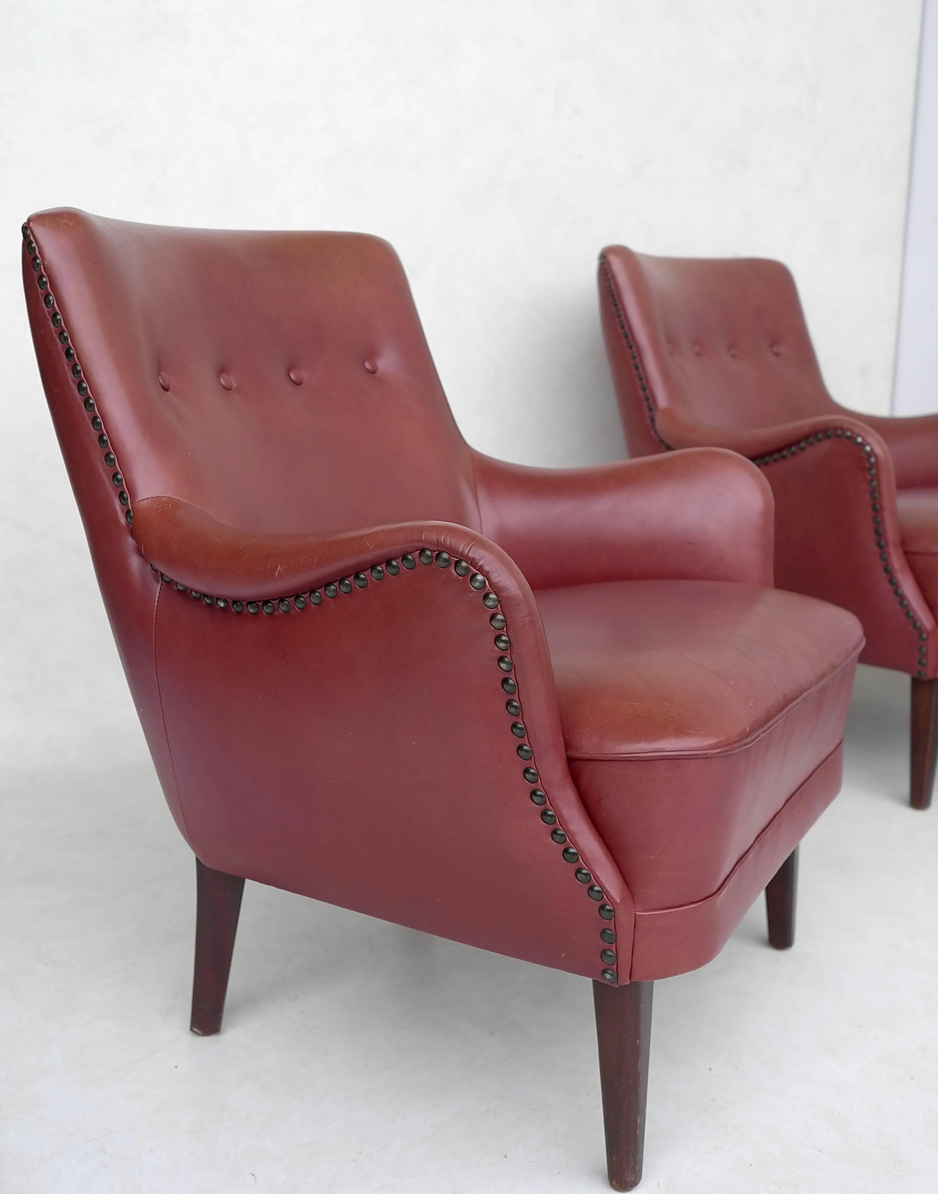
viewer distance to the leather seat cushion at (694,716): 141 cm
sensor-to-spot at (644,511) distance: 193 cm
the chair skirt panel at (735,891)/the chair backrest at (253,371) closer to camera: the chair skirt panel
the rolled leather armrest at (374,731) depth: 143 cm
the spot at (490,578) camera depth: 134 cm
